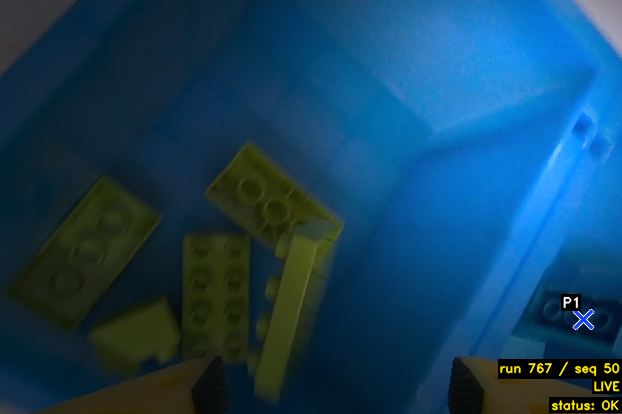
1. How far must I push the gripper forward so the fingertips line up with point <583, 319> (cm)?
12.9 centimetres.
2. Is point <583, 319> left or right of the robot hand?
Right.
